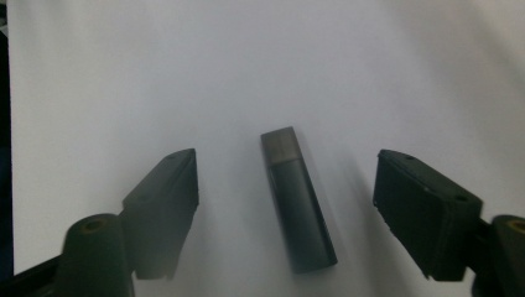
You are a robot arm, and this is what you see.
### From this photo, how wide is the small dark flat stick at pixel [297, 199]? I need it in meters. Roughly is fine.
Roughly 0.02 m.

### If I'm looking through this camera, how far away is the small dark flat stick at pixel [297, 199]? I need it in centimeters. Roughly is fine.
Depth: 12 cm.

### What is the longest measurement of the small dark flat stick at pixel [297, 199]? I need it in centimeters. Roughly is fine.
Somewhere around 6 cm.

